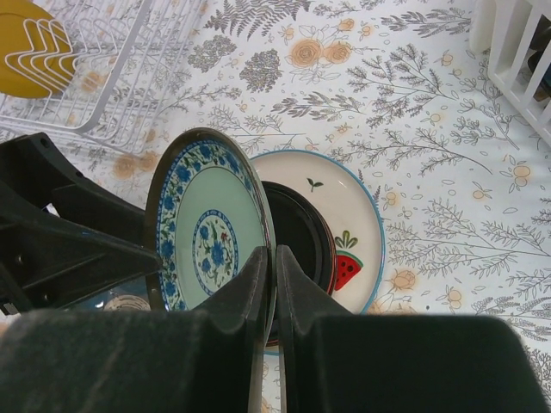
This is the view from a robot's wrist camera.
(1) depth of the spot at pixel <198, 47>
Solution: 478 millimetres
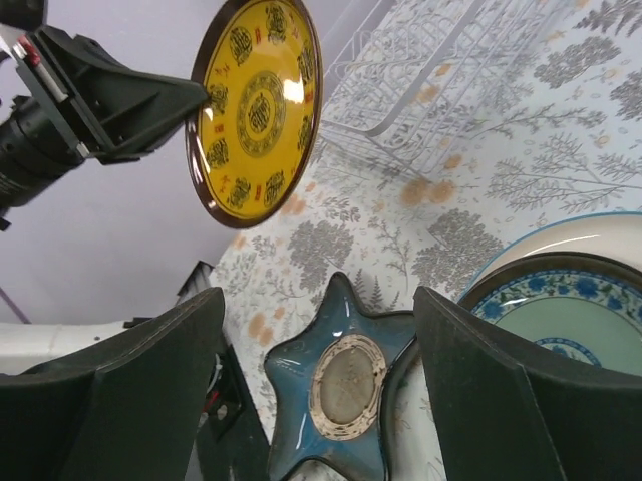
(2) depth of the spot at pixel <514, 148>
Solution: 386 millimetres
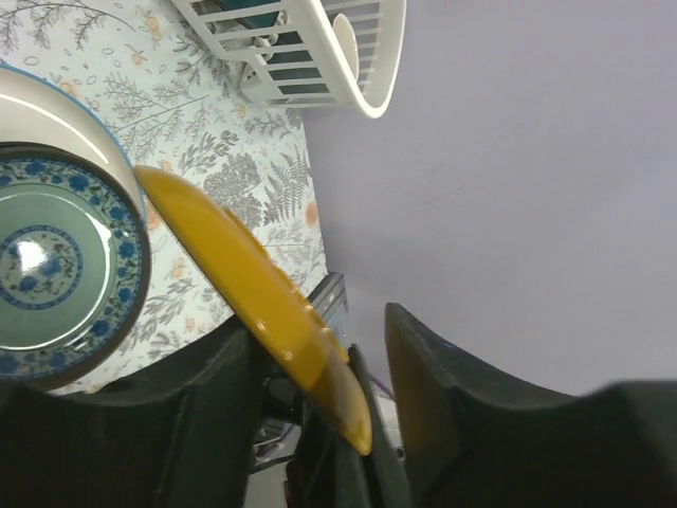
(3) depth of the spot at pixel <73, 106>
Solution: 288 millimetres
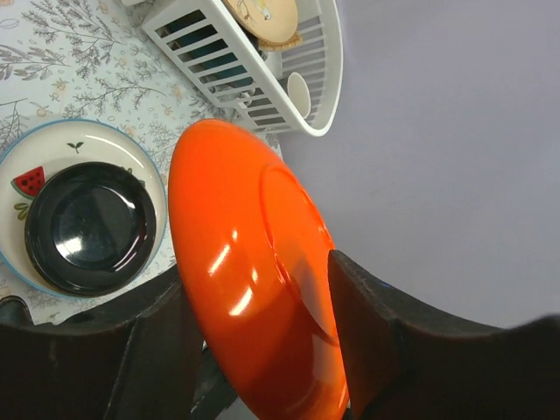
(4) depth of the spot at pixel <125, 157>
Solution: 439 millimetres
